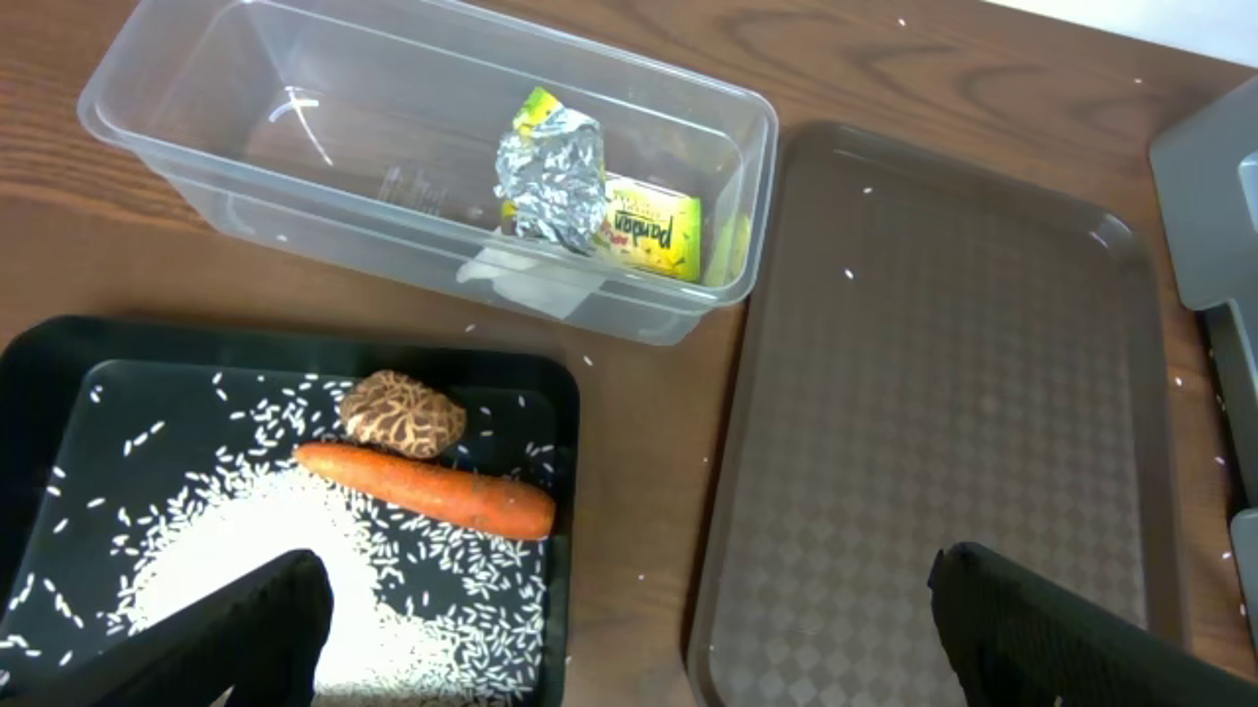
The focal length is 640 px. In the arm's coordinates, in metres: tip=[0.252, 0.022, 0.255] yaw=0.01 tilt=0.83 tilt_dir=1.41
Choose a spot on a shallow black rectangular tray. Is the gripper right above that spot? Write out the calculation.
Shallow black rectangular tray: at (59, 354)
Spot straight below the gripper: (537, 589)
Gap right in the picture ≈ -0.248 m
Gap up in the picture ≈ 0.108 m
Picture right, in the arm's axes = (cos(yaw), sin(yaw)) = (cos(0.01), sin(0.01)) = (1.000, 0.010)
Picture up, in the arm's axes = (-sin(yaw), cos(yaw)) = (-0.010, 1.000)
Move = gap right × picture right + gap up × picture up = -0.248 × (1.000, 0.010) + 0.108 × (-0.010, 1.000) = (-0.249, 0.106) m
New position = tip + move = (0.252, 0.022) + (-0.249, 0.106) = (0.003, 0.128) m
Distance to move = √((-0.249)² + 0.106²) = 0.271 m
Lined up (within 0.02 m)? 0.271 ≥ 0.02, so no
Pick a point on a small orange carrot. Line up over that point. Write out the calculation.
Small orange carrot: at (500, 507)
Spot straight below the gripper: (537, 589)
Gap right in the picture ≈ -0.023 m
Gap up in the picture ≈ 0.038 m
Picture right, in the arm's axes = (cos(yaw), sin(yaw)) = (cos(0.01), sin(0.01)) = (1.000, 0.010)
Picture up, in the arm's axes = (-sin(yaw), cos(yaw)) = (-0.010, 1.000)
Move = gap right × picture right + gap up × picture up = -0.023 × (1.000, 0.010) + 0.038 × (-0.010, 1.000) = (-0.023, 0.038) m
New position = tip + move = (0.252, 0.022) + (-0.023, 0.038) = (0.229, 0.060) m
Distance to move = √((-0.023)² + 0.038²) = 0.044 m
Lined up to begin with (within 0.02 m)? 0.044 ≥ 0.02, so no
